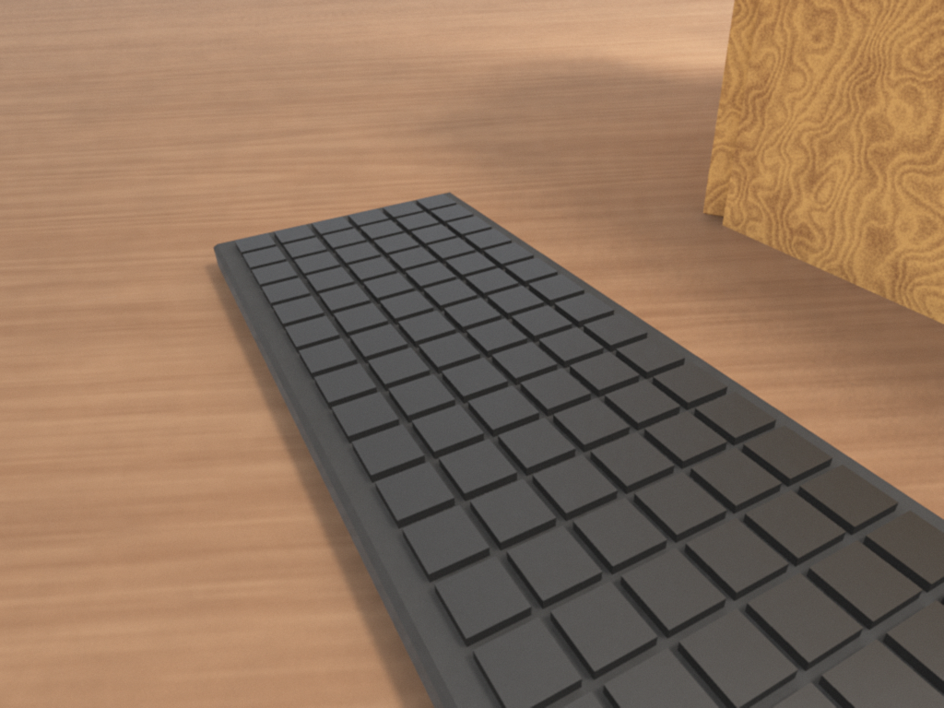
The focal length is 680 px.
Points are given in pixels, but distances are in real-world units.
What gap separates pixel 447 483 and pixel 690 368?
91 millimetres

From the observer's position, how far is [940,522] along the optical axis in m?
0.167

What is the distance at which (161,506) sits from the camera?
20.3 centimetres

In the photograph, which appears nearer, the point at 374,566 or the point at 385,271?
the point at 374,566

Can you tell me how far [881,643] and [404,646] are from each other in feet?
0.335

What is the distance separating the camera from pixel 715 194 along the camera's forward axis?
357 millimetres

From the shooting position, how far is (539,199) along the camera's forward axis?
400mm

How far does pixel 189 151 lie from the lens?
1.696 feet

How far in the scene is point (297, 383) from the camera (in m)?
0.230

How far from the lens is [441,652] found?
0.144 metres

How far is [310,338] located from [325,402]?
0.120ft

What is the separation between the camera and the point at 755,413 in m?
0.201

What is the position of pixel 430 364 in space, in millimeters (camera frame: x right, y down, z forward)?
(-14, 4, 234)

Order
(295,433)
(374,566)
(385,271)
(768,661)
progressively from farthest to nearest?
1. (385,271)
2. (295,433)
3. (374,566)
4. (768,661)

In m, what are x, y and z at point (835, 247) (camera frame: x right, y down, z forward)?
(0.161, -0.047, 0.301)

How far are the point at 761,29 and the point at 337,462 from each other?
265 mm

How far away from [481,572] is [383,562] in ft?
0.081

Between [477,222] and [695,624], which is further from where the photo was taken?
[477,222]

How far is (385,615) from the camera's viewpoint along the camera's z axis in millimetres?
168

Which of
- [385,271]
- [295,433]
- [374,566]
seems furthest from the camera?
[385,271]

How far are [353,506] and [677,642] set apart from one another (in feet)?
0.281

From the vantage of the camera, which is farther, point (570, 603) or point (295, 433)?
point (295, 433)

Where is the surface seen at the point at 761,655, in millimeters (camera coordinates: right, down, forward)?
(58, 61, 137)
